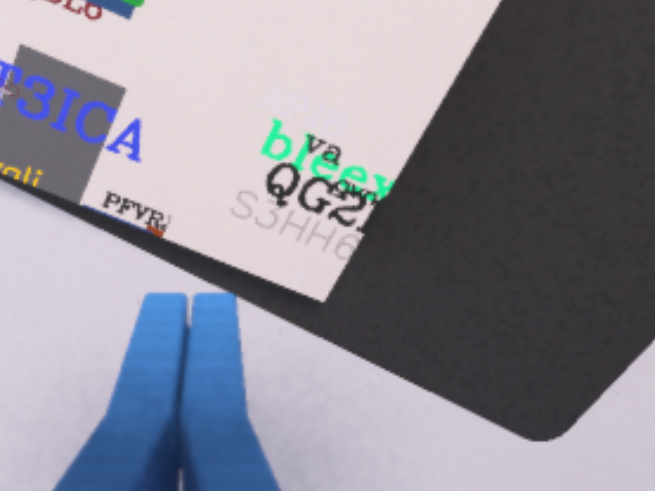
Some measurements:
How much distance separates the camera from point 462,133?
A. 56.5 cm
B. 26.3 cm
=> B.
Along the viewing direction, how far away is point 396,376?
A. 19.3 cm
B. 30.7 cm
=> B.
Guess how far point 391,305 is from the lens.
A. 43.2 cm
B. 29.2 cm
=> B.
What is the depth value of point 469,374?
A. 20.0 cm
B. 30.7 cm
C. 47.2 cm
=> B.
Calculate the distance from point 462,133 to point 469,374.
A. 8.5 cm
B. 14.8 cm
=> A.
